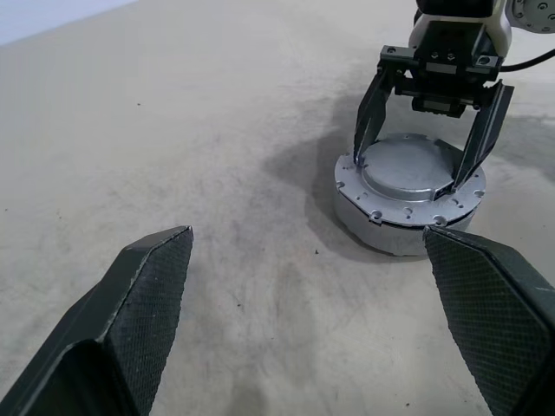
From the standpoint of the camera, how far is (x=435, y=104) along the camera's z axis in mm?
239

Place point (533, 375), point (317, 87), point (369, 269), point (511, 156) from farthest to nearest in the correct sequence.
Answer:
point (317, 87), point (511, 156), point (369, 269), point (533, 375)

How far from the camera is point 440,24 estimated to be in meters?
0.21

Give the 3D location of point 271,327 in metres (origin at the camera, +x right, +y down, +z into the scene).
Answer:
(-0.003, 0.063, 0.183)

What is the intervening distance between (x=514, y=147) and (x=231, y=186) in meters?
0.23

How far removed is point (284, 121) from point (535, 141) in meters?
0.22

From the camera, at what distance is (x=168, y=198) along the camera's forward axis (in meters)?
0.26

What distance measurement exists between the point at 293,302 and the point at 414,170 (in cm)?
10.8

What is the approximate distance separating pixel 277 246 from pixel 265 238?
0.01 meters

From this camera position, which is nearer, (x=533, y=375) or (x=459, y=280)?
(x=533, y=375)

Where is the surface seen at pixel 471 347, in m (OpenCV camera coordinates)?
(0.045, 0.032, 0.078)

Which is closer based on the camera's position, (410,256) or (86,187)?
(410,256)

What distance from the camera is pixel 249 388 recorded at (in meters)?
0.16

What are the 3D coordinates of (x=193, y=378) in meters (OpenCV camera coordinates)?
(-0.042, 0.083, 0.166)

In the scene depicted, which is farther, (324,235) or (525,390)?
(324,235)

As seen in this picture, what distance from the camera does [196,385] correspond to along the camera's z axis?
164mm

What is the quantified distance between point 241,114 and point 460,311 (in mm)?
298

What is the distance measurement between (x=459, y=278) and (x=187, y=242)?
0.07 m

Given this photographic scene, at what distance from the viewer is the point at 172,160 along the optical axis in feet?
0.97

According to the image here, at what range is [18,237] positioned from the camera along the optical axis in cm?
24.5

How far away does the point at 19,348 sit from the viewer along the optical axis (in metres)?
0.18

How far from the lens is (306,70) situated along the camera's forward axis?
0.40 meters

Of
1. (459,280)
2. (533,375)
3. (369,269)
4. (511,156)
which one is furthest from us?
(511,156)
